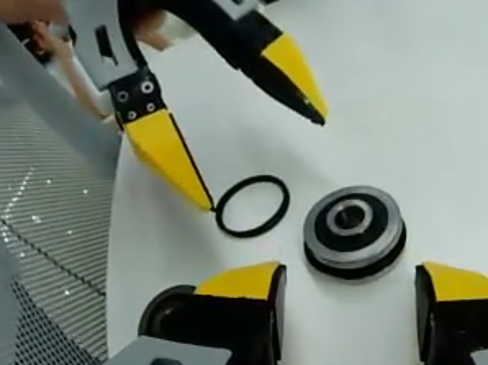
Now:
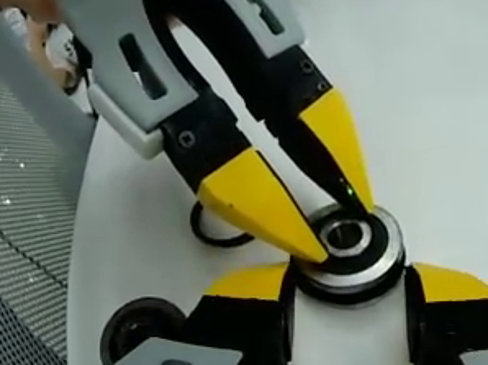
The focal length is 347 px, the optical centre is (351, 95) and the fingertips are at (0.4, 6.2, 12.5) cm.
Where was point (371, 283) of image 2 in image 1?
[374, 257]
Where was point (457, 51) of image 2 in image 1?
[460, 38]
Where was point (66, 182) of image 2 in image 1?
[94, 197]
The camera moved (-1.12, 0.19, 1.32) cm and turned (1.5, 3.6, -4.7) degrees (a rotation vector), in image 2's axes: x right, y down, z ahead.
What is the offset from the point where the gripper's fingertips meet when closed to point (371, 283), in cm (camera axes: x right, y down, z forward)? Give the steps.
Same point in image 1: (374, 257)
Lens distortion: large, but it mostly cancels out here
Without the rotation = (374, 257) rotated by (-1.5, -3.6, 4.7) degrees = (338, 268)
Disparity in x = 338 − 371 = -33 px
Pixels from centre = 338 − 351 = -13 px
Depth = (focal length × move right − pixels from centre × move ahead) / disparity = (347 × (-1.12) − (-13) × 1.32) / (-33) = (-388.64 − (-17.16)) / (-33) = -371.48 / (-33) = 11.3 cm
Right of the camera ≈ 0.7 cm
Down from the camera ≈ 6.8 cm
Offset = (right, down, depth) − fingertips = (0.7, 6.8, 11.3) − (0.4, 6.2, 12.5) = (0.3, 0.6, -1.2) cm
Between the fingers? yes
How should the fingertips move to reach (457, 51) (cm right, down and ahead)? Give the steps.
Same point in image 1: (460, 38)
Lens distortion: small
Without the rotation = (460, 38) rotated by (-1.5, -3.6, 4.7) degrees = (440, 56)
Disparity in x = 440 − 457 = -17 px
Pixels from centre = 440 − 351 = 89 px
Depth = (focal length × move right − pixels from centre × move ahead) / disparity = (347 × (-1.12) − 89 × 1.32) / (-17) = (-388.64 − 117.48) / (-17) = -506.12 / (-17) = 29.8 cm
Right of the camera ≈ 9.5 cm
Down from the camera ≈ -3.9 cm
Offset = (right, down, depth) − fingertips = (9.5, -3.9, 29.8) − (0.4, 6.2, 12.5) = (9.1, -10.1, 17.3) cm
Between the fingers? no
